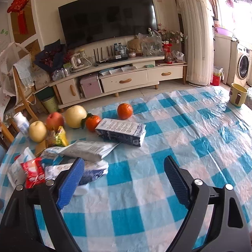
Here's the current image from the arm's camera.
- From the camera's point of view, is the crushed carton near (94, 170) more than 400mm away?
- No
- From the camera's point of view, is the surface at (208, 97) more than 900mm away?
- No
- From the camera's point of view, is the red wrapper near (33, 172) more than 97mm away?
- Yes
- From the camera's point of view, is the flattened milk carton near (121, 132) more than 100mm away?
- Yes
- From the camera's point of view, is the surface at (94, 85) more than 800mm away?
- Yes
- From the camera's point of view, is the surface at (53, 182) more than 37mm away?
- Yes
